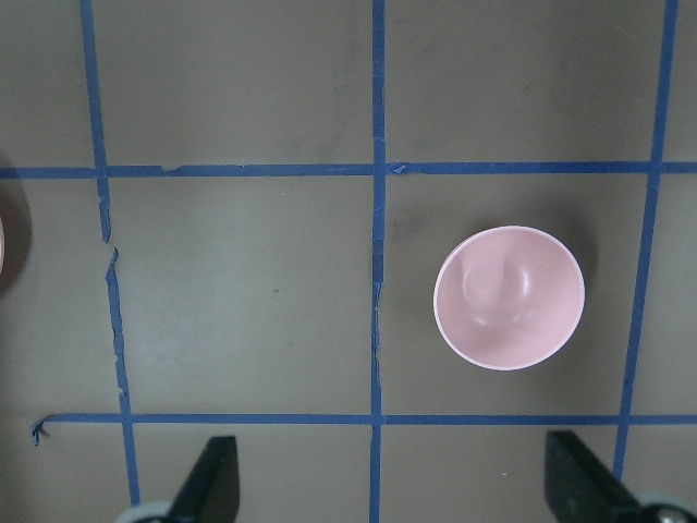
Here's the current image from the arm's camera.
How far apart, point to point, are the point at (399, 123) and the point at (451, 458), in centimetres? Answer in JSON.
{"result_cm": 32.1}
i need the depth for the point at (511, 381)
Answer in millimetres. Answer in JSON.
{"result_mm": 477}
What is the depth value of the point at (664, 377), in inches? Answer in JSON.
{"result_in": 18.6}
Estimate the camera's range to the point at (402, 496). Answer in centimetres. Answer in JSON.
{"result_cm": 50.4}
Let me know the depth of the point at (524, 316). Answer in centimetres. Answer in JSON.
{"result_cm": 45.0}
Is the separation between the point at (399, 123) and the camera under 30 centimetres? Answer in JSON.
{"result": false}
